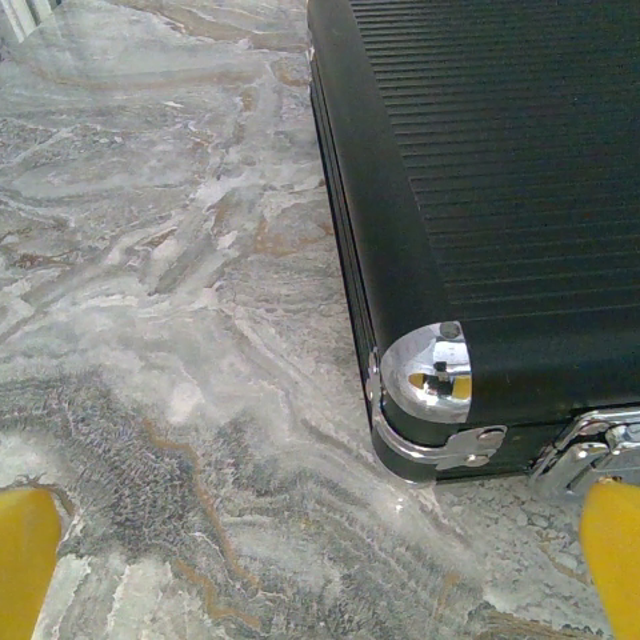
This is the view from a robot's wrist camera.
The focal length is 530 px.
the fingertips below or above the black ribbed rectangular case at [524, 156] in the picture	Below.
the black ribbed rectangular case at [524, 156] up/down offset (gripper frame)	2.0 in up.
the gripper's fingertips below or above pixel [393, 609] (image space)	Above.
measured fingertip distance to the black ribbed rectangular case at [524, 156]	4.2 in.
